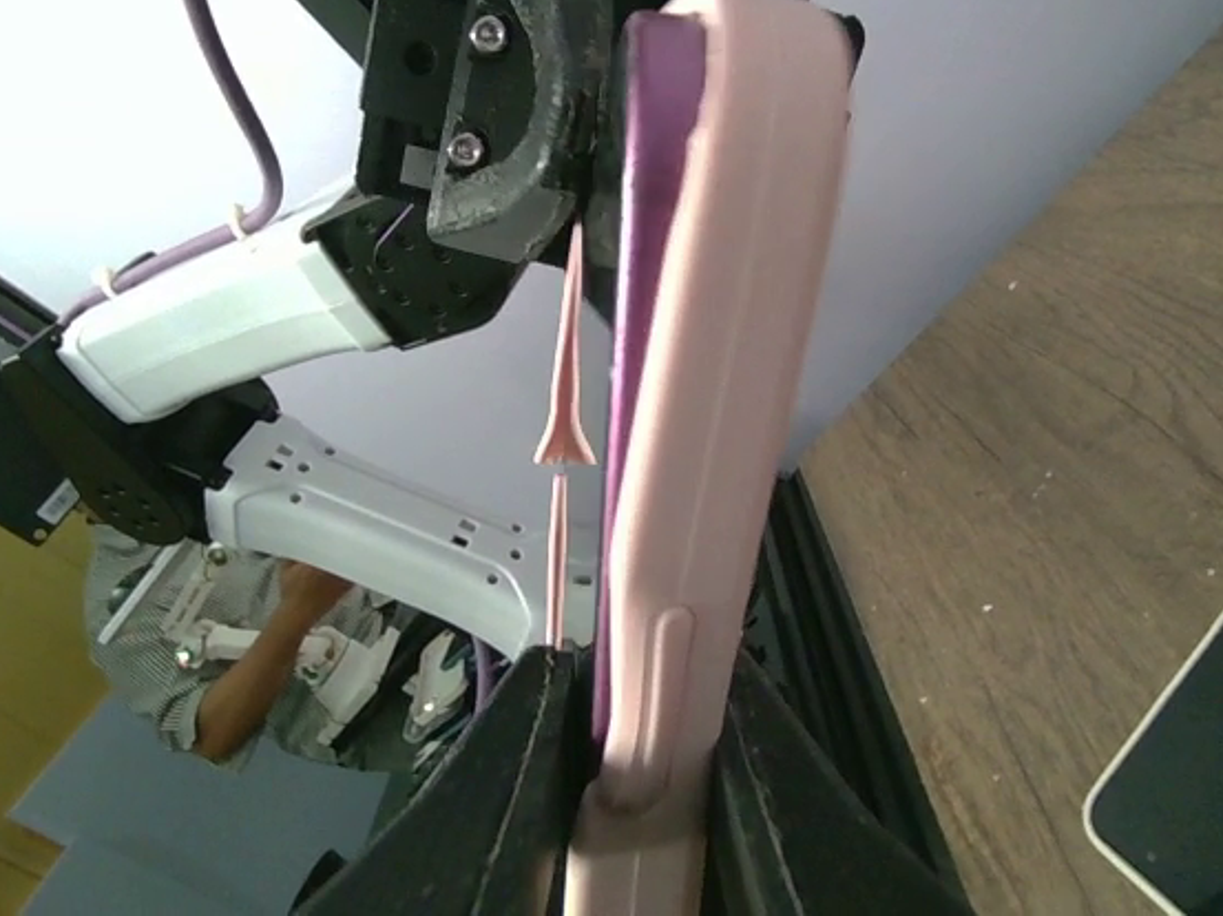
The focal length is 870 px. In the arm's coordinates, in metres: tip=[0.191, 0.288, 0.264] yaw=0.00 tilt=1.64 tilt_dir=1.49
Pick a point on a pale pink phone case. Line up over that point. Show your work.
Pale pink phone case: pixel (755, 206)
Where the gripper would land: below the picture
Error right in the picture ≈ 0.048 m
Error up in the picture ≈ -0.023 m (as if seen from straight overhead; perspective puts the point's pixel above the landing spot)
Picture right, in the arm's axes = (cos(yaw), sin(yaw)) = (cos(0.00), sin(0.00)) = (1.000, 0.000)
Picture up, in the arm's axes = (-sin(yaw), cos(yaw)) = (0.000, 1.000)
Move = error right · picture right + error up · picture up = 0.048 · (1.000, 0.000) + (-0.023) · (0.000, 1.000) = (0.048, -0.023) m
Target = tip + move = (0.191, 0.288) + (0.048, -0.023) = (0.239, 0.265) m
Length of the move = √(0.048² + (-0.023)²) = 0.053 m
Already lined up (within 0.02 m)? 0.053 ≥ 0.02, so no
